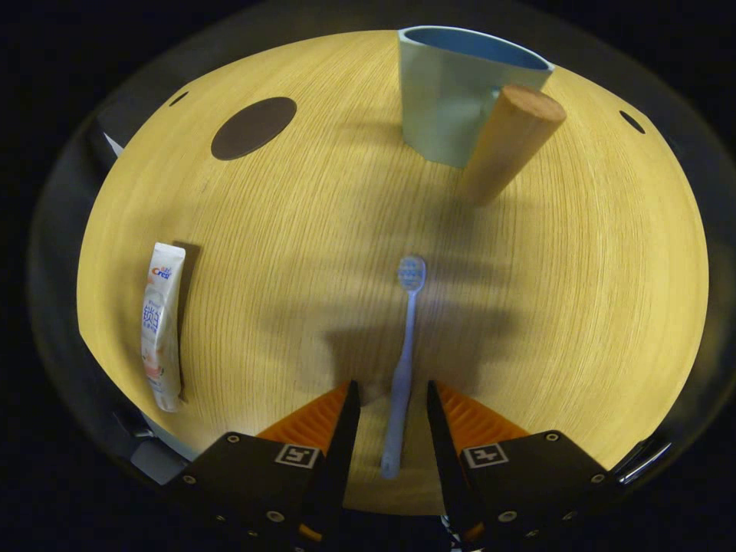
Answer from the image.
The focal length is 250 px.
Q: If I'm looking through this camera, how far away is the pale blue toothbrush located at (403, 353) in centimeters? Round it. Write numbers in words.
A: thirteen centimetres
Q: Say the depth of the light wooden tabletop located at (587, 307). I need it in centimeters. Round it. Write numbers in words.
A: twelve centimetres
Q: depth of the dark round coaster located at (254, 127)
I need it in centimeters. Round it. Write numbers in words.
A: sixteen centimetres
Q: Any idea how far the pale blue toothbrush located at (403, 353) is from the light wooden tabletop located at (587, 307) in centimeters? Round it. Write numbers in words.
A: fourteen centimetres
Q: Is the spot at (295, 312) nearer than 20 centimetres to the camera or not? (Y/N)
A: Y
